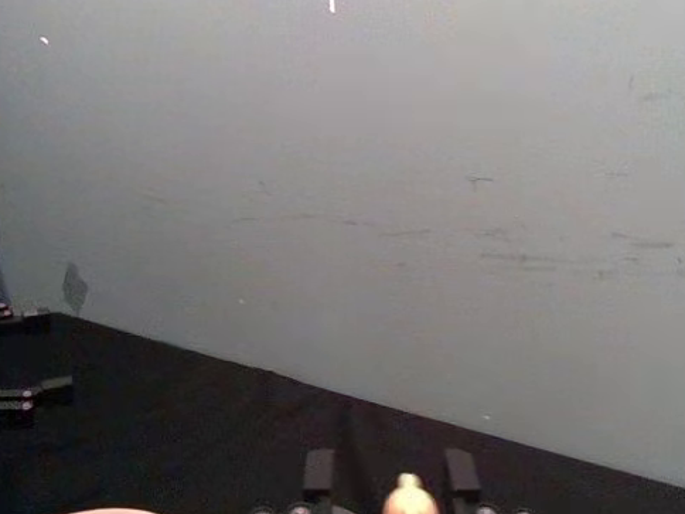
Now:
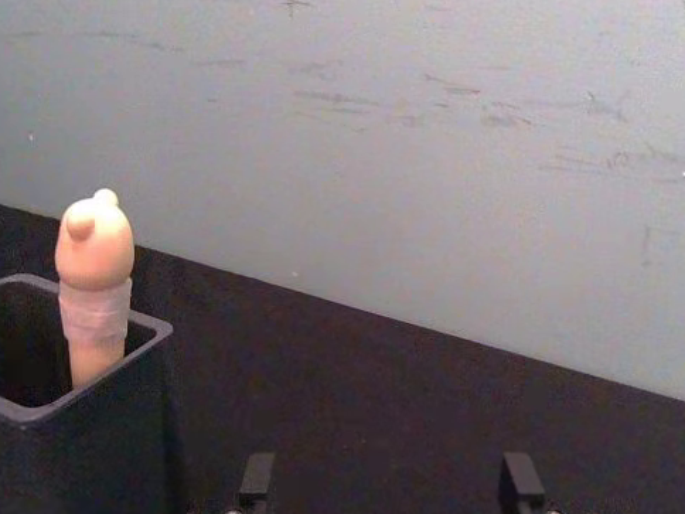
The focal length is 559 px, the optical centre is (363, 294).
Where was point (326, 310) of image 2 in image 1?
[526, 458]
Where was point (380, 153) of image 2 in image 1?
[570, 305]
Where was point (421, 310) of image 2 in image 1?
[625, 456]
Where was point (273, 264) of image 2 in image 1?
[465, 408]
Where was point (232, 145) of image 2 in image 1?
[422, 302]
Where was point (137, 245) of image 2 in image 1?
[333, 391]
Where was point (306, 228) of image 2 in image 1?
[497, 376]
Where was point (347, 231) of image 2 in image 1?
[540, 378]
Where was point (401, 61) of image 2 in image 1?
[586, 222]
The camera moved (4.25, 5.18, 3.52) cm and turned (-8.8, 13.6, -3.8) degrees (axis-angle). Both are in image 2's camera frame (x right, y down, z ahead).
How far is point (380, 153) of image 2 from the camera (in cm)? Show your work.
Same point in image 1: (570, 305)
Lens distortion: small
Corrected for the turn = (570, 305) rotated by (8.8, -13.6, 3.8) degrees = (431, 229)
Shift in y = 229 - 153 = 76 px
Pixels from centre = 229 - 294 = -65 px
Depth = (focal length * move down - pixels from centre * move ahead) / shift = (559 * 5.18 - (-65) * 3.52) / 76 = (2895.62 - (-228.8)) / 76 = 3124.42 / 76 = 41.1 cm
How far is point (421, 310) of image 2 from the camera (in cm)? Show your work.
Same point in image 1: (625, 456)
Lens distortion: small
Corrected for the turn = (625, 456) rotated by (8.8, -13.6, 3.8) degrees = (464, 369)
Shift in y = 369 - 310 = 59 px
Pixels from centre = 369 - 294 = 75 px
Depth = (focal length * move down - pixels from centre * move ahead) / shift = (559 * 5.18 - 75 * 3.52) / 59 = (2895.62 - 264) / 59 = 2631.62 / 59 = 44.6 cm
